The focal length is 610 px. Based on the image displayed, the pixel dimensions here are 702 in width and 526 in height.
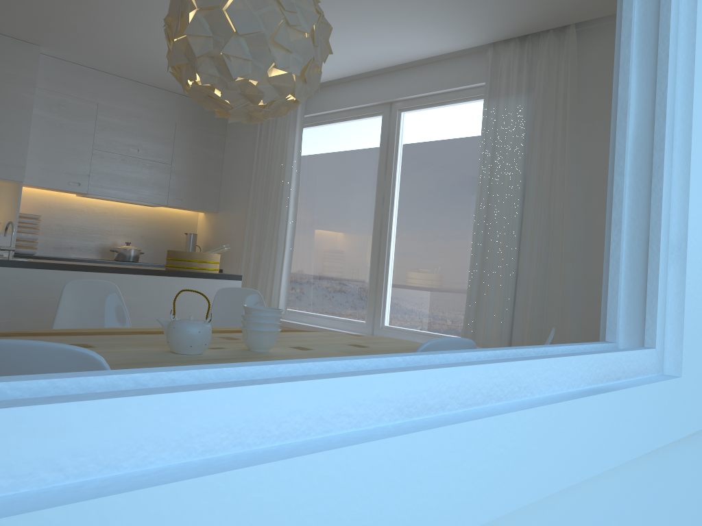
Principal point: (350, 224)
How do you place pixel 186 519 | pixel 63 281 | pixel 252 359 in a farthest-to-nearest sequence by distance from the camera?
pixel 63 281 > pixel 252 359 > pixel 186 519

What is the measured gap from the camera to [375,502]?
299 millimetres

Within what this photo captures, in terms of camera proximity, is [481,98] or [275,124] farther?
[275,124]

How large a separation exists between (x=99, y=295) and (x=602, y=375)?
9.21ft

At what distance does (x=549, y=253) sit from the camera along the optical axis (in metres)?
3.77

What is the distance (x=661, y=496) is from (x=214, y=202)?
6116mm

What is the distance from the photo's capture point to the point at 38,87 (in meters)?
5.25

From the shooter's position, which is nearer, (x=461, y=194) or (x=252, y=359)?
(x=252, y=359)

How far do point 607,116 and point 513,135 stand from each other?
1.95 feet

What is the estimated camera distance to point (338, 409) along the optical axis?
31 cm

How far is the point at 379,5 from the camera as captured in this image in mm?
3777

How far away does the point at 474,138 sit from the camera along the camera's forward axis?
445 centimetres

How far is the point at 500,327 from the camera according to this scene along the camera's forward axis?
386 cm

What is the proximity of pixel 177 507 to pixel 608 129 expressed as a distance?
3.87m

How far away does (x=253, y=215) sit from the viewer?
5.98 metres

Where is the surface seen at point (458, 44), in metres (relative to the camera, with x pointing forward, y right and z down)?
(4.30, 0.76, -1.28)

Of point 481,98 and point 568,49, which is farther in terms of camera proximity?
point 481,98

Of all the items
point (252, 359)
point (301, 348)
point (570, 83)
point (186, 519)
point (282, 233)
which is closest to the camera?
point (186, 519)

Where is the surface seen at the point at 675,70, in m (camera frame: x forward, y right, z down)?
(0.67, 0.36, -0.17)

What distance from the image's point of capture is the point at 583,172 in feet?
12.3

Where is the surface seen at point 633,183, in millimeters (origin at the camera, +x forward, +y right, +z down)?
(678, 315, -46)

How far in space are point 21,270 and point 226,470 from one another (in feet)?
11.7

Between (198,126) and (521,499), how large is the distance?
633 centimetres
